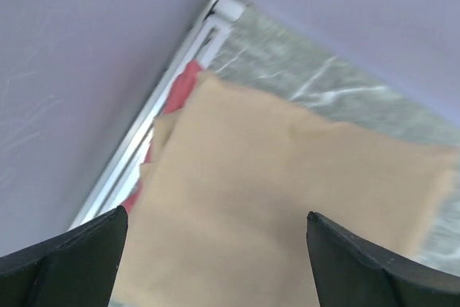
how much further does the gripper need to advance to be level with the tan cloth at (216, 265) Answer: 3.3 cm
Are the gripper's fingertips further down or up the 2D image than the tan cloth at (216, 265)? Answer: up
